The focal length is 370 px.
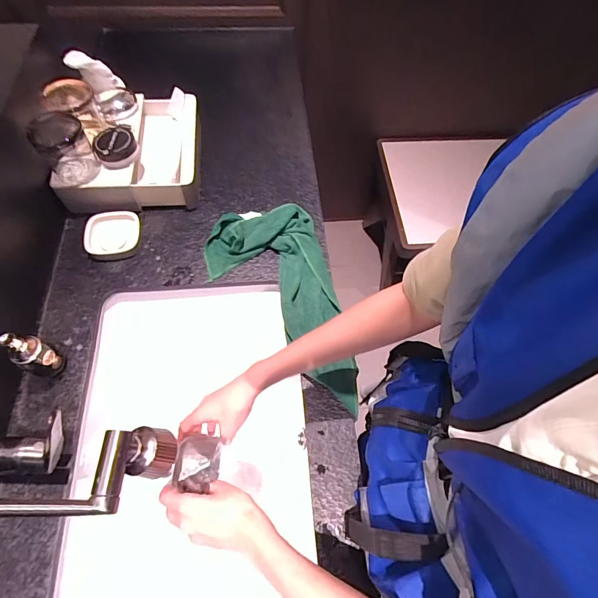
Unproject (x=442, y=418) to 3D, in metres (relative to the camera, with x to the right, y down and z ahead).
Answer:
(0.153, 0.127, 0.398)

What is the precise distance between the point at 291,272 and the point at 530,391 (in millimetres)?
450

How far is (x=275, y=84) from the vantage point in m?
0.905

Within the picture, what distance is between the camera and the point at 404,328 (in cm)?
41.3

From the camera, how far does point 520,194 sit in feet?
0.699

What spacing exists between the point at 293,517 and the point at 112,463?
1.441 ft

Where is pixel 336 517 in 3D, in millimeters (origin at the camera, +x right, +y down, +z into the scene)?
(48, 279, 479)

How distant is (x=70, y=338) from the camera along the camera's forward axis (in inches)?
22.48

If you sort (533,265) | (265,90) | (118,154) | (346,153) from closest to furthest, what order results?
(533,265) → (118,154) → (265,90) → (346,153)

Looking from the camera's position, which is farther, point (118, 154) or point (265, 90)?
point (265, 90)

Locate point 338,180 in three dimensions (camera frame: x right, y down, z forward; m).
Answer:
(0.184, -0.555, 1.761)

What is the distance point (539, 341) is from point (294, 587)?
290 mm

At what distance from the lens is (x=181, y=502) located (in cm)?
41.1

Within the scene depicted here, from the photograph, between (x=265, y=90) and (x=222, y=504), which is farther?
(x=265, y=90)

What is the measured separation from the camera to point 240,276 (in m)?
0.641

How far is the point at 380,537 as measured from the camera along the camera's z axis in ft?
1.177

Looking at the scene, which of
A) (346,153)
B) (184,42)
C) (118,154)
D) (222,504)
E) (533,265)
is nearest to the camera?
(533,265)

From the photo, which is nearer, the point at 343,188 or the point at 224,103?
the point at 224,103

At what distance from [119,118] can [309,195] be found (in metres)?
0.389

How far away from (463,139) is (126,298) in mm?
1327

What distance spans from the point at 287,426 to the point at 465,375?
1.793 feet

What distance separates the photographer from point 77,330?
57.7 cm

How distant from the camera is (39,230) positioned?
0.656 metres
